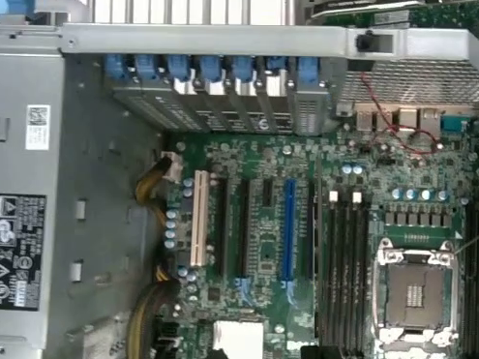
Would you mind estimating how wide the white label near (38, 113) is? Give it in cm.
1.3
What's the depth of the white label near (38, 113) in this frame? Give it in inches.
8.4
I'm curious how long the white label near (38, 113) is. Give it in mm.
25
